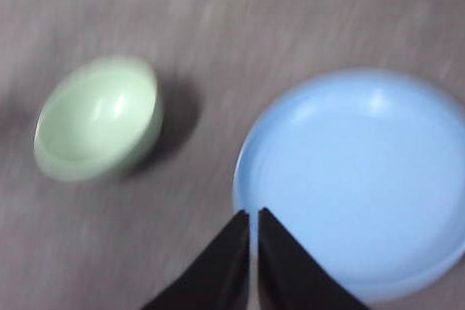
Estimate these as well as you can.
Robot self-check: advance 44 cm in gripper direction; still short of the blue plate at (368, 177)? Write 1 for yes and 0 for no. -> 0
Is the gap between the fingertips and the green bowl at (99, 118) smaller than 30 cm? Write 1 for yes and 0 for no. -> 0
Which way is the blue plate at (368, 177) from the gripper, left or right? -> Right.
